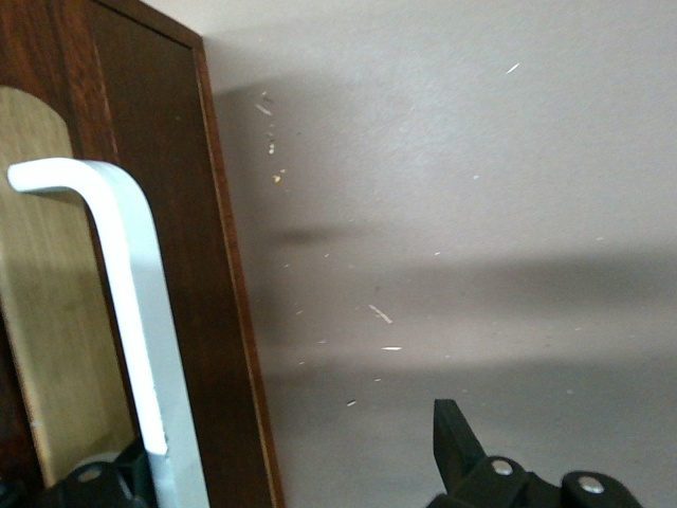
In camera coordinates, the white handle at <138, 318> has a depth of 11 cm.
The distance from the white handle at <138, 318> to the point at <421, 418> is 19 cm.
The distance from the camera to the point at <271, 166> is 25 cm.
